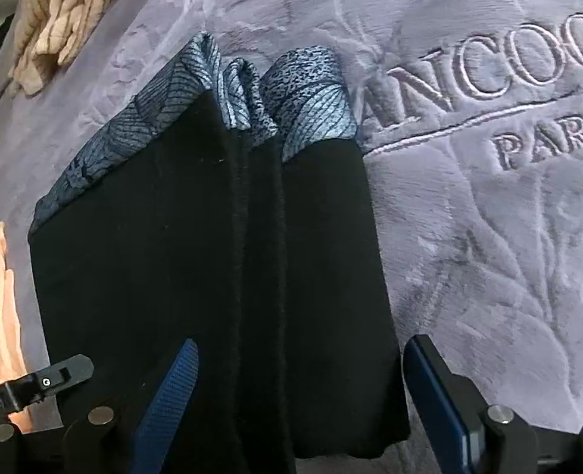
Q1. The point at 554,278 to the lilac bedspread at 576,258, how far in meters?
A1. 0.010 m

Q2. What is the depth value of the point at 427,421?
A: 0.142 m
B: 0.085 m
C: 0.051 m
D: 0.236 m
A2. B: 0.085 m

Q3. Compared with the lilac bedspread at 576,258, is the point at 508,65 closer to the camera?
A: No
B: Yes
A3. A: No

Q4. How far does the point at 128,25 lie from the point of view of this shot?
A: 1.248 m
B: 2.646 m
C: 0.589 m
D: 0.278 m
A4. D: 0.278 m

